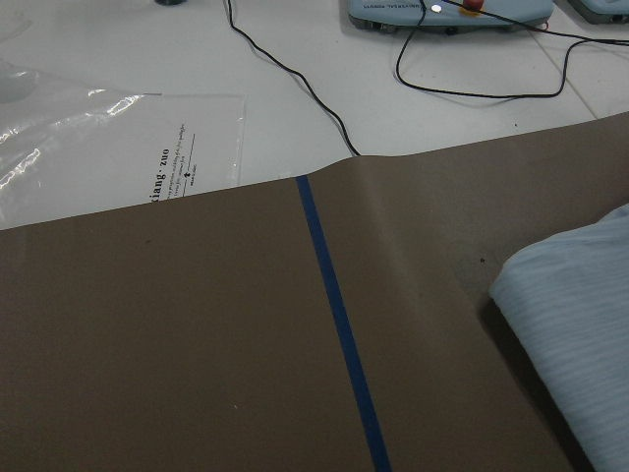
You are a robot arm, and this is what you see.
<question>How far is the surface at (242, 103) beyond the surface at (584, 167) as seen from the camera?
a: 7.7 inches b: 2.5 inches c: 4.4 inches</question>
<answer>a</answer>
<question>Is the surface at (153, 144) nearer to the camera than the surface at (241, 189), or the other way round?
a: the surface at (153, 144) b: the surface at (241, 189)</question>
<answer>b</answer>
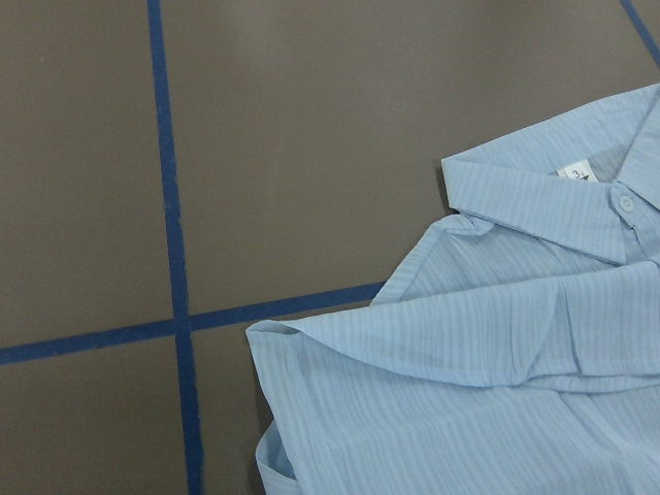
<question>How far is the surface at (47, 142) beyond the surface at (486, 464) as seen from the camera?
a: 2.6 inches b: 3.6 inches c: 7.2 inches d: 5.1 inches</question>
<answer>a</answer>
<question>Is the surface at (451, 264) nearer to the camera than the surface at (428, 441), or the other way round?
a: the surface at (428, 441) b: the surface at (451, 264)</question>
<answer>a</answer>
